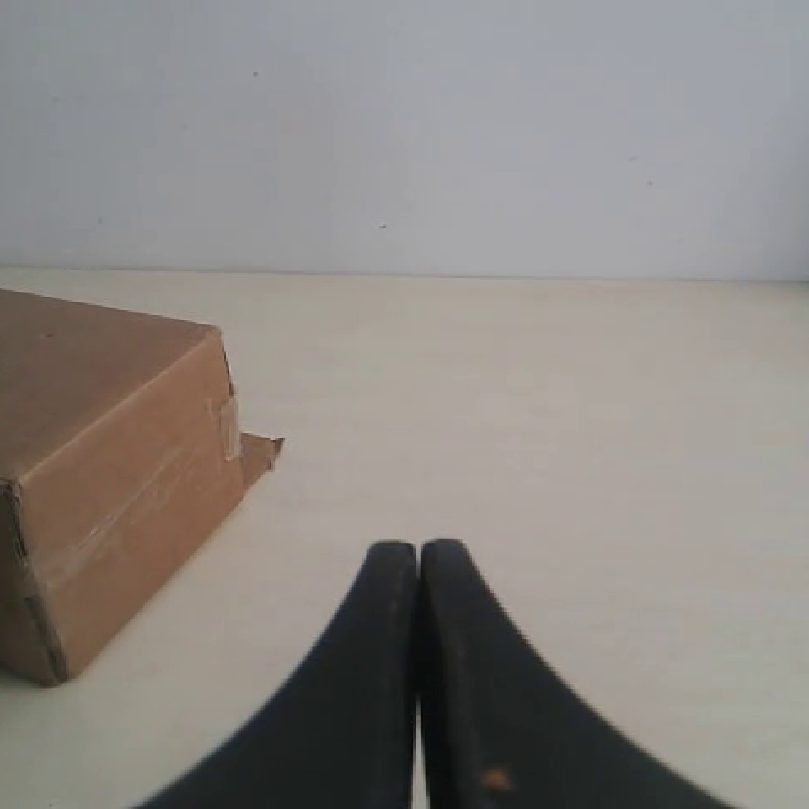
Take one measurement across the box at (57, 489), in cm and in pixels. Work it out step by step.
Actual size ≈ 17.0 cm
Edge pixels: (25, 676), (89, 306)
Size in the image = √((89 − 25)² + (676 − 306)²) = 375 px
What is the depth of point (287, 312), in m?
0.64
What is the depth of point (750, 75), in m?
0.60
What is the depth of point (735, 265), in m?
0.67
